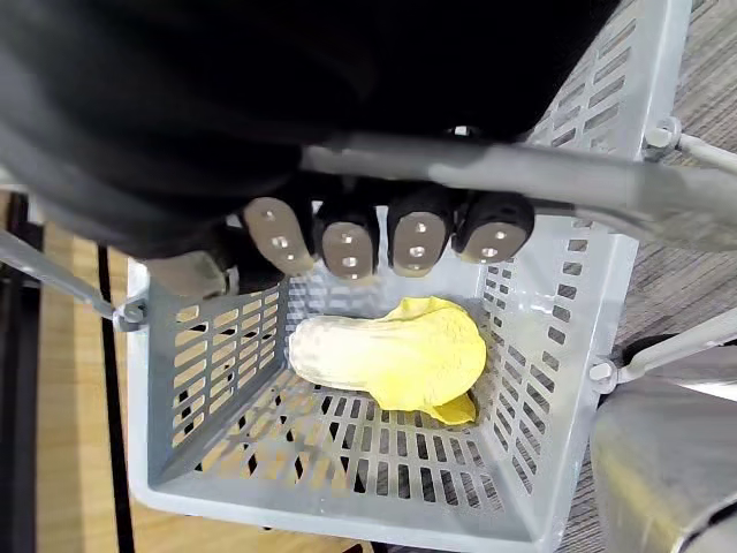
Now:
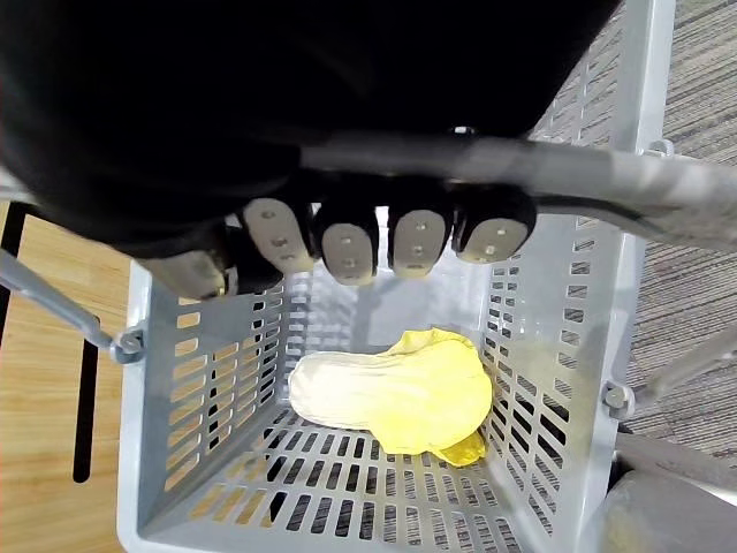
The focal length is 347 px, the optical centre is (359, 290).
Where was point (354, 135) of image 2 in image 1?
on the gripper
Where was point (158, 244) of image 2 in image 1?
on the gripper
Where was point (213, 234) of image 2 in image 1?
on the gripper
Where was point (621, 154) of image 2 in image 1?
moved
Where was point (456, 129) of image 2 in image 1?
on the gripper
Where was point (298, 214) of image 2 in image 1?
on the gripper
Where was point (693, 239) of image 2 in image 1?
on the gripper
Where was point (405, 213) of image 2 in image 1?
on the gripper
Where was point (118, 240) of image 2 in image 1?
on the gripper
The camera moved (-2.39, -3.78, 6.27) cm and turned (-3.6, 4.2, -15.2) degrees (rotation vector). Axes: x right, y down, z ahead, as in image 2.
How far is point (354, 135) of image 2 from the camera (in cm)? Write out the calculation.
Same point in image 1: it moves with the camera, so can't triangulate
Estimated depth ≈ 6.0 cm
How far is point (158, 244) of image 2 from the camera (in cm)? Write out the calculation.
Same point in image 1: it moves with the camera, so can't triangulate
Estimated depth ≈ 6.7 cm
